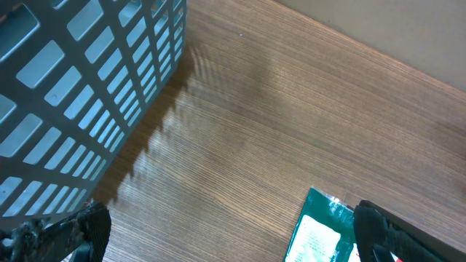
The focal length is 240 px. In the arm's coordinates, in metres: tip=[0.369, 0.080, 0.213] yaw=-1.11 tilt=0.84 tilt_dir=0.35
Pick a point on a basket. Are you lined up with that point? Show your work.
Basket: pixel (91, 52)
Where the gripper would land if lowered straight down: (211, 221)
Gap right in the image ≈ -0.091 m
Gap up in the image ≈ 0.103 m
Image right, in the arm's axes = (cos(yaw), sin(yaw)) = (cos(-1.11), sin(-1.11)) = (0.445, -0.896)
Image up, in the arm's axes = (-sin(yaw), cos(yaw)) = (0.896, 0.445)
Move = gap right × image right + gap up × image up = -0.091 × (0.445, -0.896) + 0.103 × (0.896, 0.445) = (0.052, 0.127) m
New position = tip + move = (0.369, 0.080) + (0.052, 0.127) = (0.421, 0.207) m
Length of the move = √(0.052² + 0.127²) = 0.137 m
Lined up (within 0.02 m)? 0.137 ≥ 0.02, so no
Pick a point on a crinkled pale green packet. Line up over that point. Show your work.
Crinkled pale green packet: pixel (322, 241)
Where the gripper would land if lowered straight down: (211, 221)
Gap right in the image ≈ 0.143 m
Gap up in the image ≈ -0.024 m
Image right, in the arm's axes = (cos(yaw), sin(yaw)) = (cos(-1.11), sin(-1.11)) = (0.445, -0.896)
Image up, in the arm's axes = (-sin(yaw), cos(yaw)) = (0.896, 0.445)
Move = gap right × image right + gap up × image up = 0.143 × (0.445, -0.896) + (-0.024) × (0.896, 0.445) = (0.042, -0.139) m
New position = tip + move = (0.369, 0.080) + (0.042, -0.139) = (0.411, -0.059) m
Length of the move = √(0.042² + (-0.139)²) = 0.145 m
Already lined up (within 0.02 m)? 0.145 ≥ 0.02, so no
